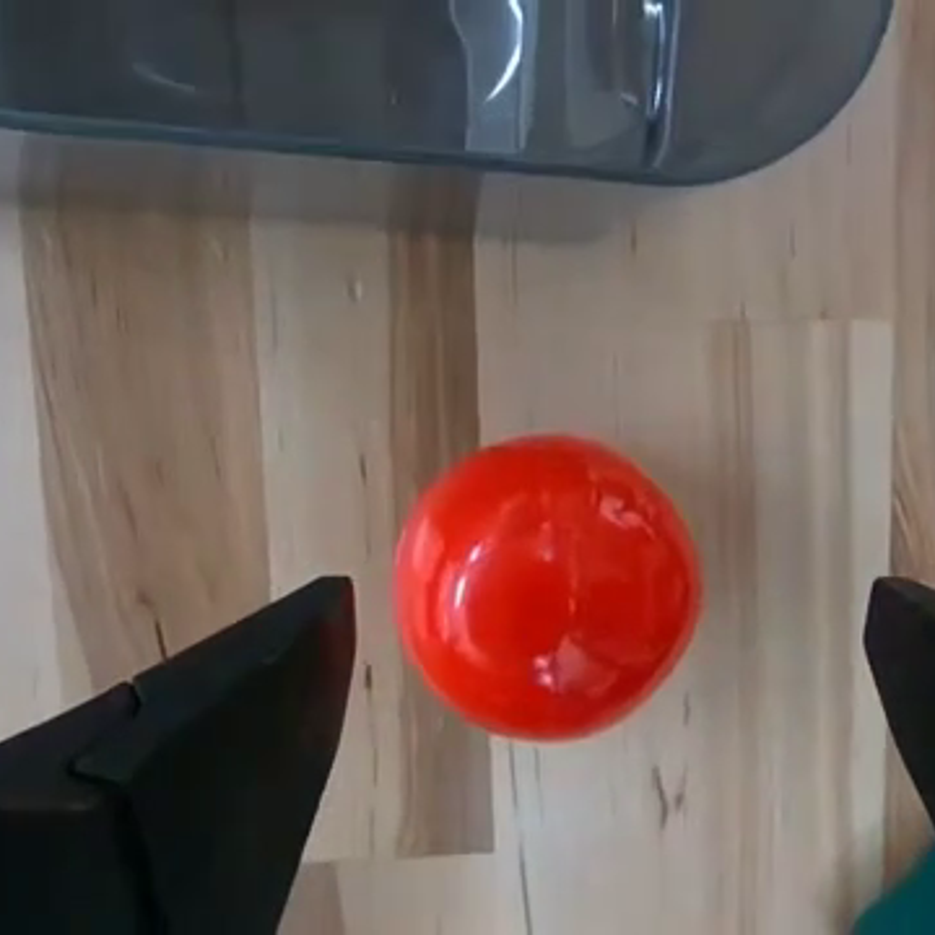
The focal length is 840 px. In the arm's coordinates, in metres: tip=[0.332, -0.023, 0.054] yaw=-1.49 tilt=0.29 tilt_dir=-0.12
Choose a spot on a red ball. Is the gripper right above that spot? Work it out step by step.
Red ball: at (546, 585)
Spot straight below the gripper: (605, 579)
Offset right in the image ≈ -0.009 m
Offset up in the image ≈ -0.001 m
Image right, in the arm's axes = (cos(yaw), sin(yaw)) = (cos(-1.49), sin(-1.49)) = (0.081, -0.997)
Image up, in the arm's axes = (-sin(yaw), cos(yaw)) = (0.997, 0.081)
Move = offset right × image right + offset up × image up = -0.009 × (0.081, -0.997) + (-0.001) × (0.997, 0.081) = (-0.002, 0.009) m
Goal = tip + move = (0.332, -0.023) + (-0.002, 0.009) = (0.330, -0.014) m
Length of the move = √((-0.002)² + 0.009²) = 0.009 m
Lined up (within 0.02 m)? 0.009 < 0.02, so yes
